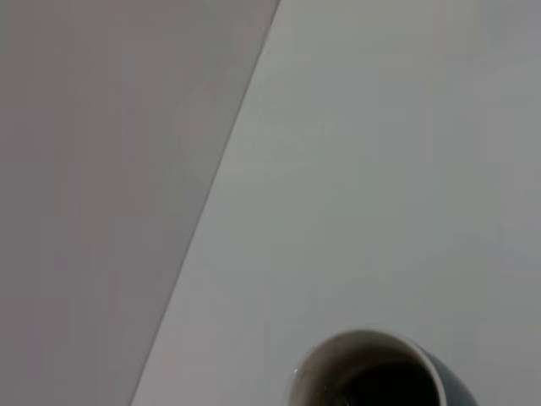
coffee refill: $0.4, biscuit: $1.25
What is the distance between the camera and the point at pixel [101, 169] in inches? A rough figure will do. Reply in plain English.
Seen from the camera, the point at pixel [101, 169] lies at a depth of 16 inches.

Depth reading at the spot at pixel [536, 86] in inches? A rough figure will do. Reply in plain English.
The camera's distance to the spot at pixel [536, 86] comes out to 15 inches.

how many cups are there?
just one

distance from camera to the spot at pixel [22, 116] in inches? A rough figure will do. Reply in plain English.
The z-distance from the camera to the spot at pixel [22, 116] is 14 inches.

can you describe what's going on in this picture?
a round, light-rimmed cup with a dark inside sits at the bottom of the view, partly cut off by the frame. it's on a plain pale surface, and a slanted edge separates that from a darker grey area on the left. the rest of the scene is empty.

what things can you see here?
there's a cup with a dark inside, a pale flat surface and a plain grey area beside it.

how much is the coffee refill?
the coffee refill is $0.4.

